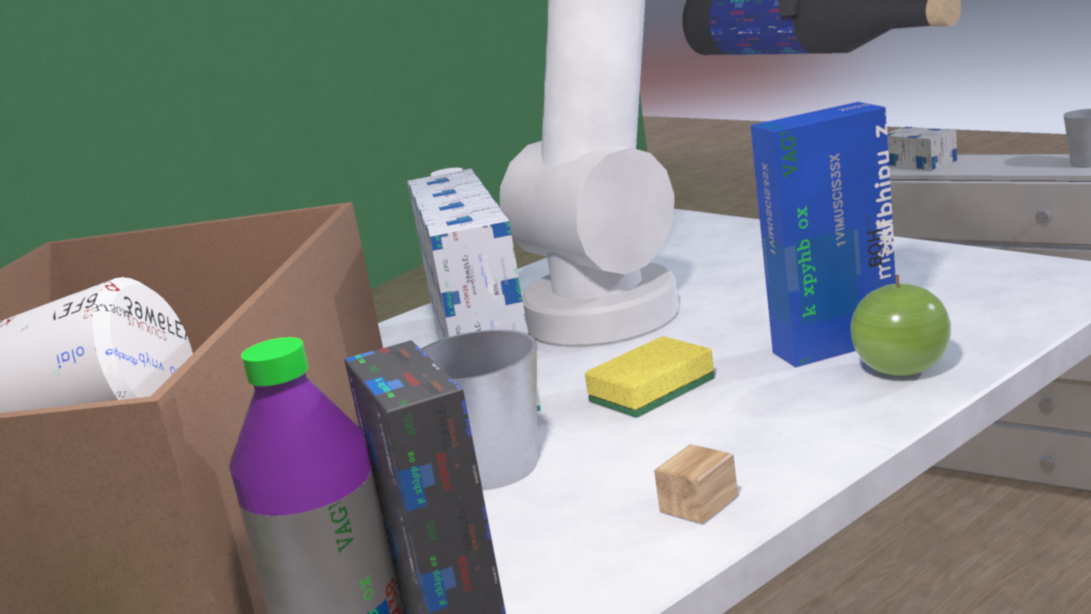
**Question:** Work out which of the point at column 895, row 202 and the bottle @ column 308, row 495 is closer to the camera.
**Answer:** the bottle @ column 308, row 495

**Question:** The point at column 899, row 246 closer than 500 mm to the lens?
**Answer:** nope

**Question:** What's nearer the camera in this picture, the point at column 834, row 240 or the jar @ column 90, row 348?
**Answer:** the jar @ column 90, row 348

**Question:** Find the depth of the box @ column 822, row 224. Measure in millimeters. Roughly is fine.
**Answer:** 868 mm

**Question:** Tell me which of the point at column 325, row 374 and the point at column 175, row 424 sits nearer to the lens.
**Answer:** the point at column 175, row 424

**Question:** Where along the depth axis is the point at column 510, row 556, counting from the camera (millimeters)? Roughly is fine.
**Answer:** 696 mm

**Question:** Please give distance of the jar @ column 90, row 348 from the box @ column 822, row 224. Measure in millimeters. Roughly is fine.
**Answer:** 526 mm

